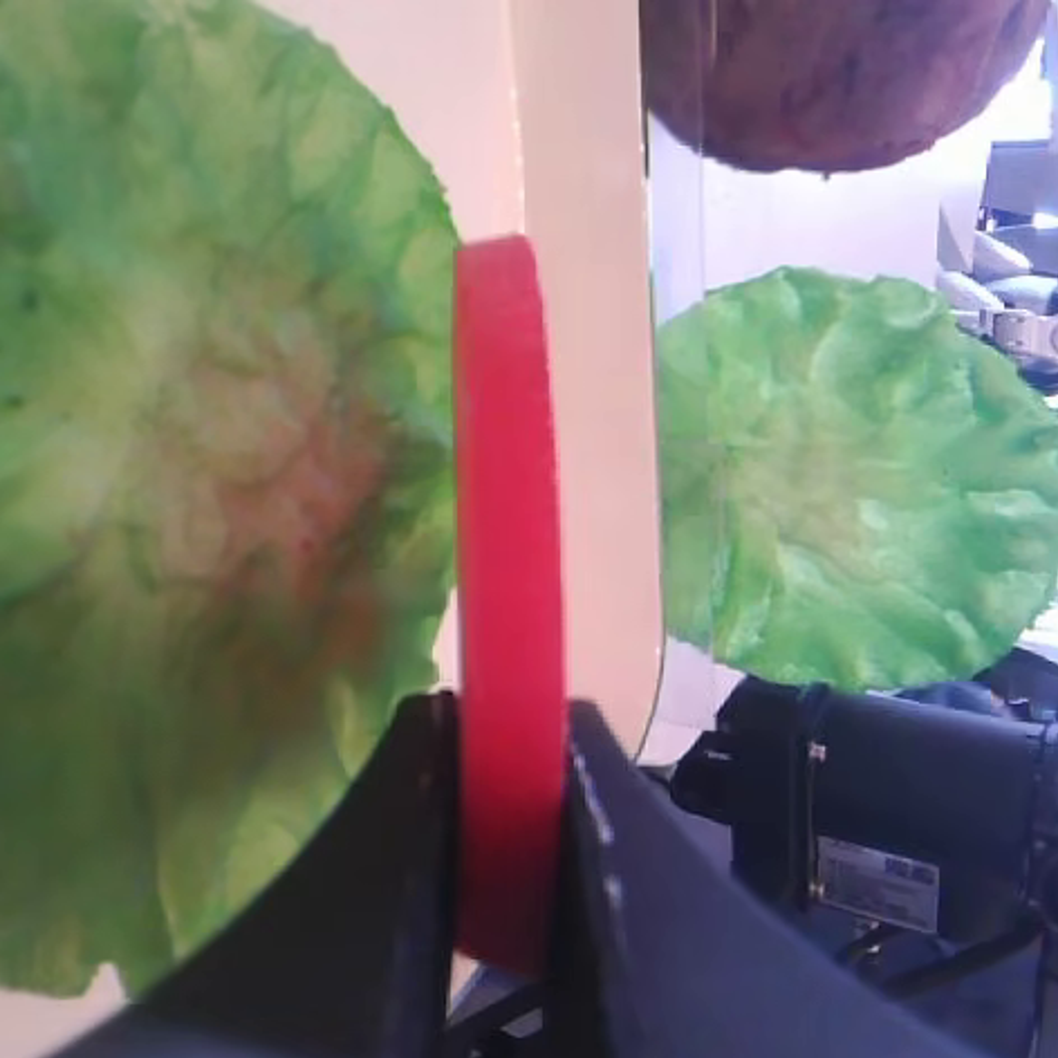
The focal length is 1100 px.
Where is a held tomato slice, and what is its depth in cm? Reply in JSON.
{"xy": [507, 606], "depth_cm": 9.5}
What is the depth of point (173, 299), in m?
0.128
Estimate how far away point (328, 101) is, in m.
0.146
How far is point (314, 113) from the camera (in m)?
0.144
